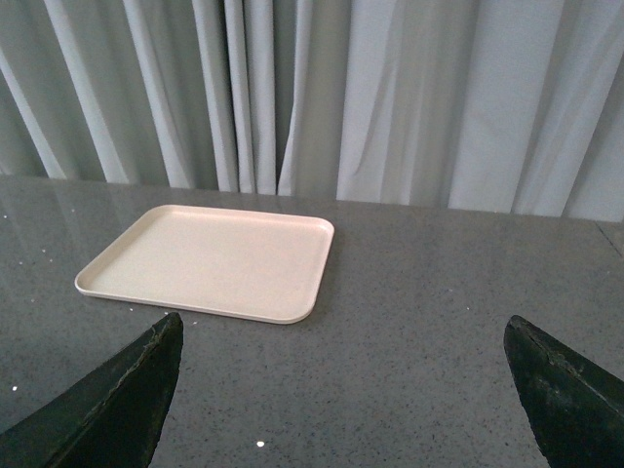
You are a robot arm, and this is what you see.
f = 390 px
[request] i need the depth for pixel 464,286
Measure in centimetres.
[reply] It's roughly 49.4cm from the lens.
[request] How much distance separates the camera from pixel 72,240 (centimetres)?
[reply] 59.2cm, roughly.
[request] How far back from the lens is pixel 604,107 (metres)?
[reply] 0.533m from the camera.
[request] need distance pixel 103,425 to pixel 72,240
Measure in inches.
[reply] 24.5in
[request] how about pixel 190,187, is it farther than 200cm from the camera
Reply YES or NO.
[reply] NO
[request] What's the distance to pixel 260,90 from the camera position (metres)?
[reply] The depth is 0.594m.
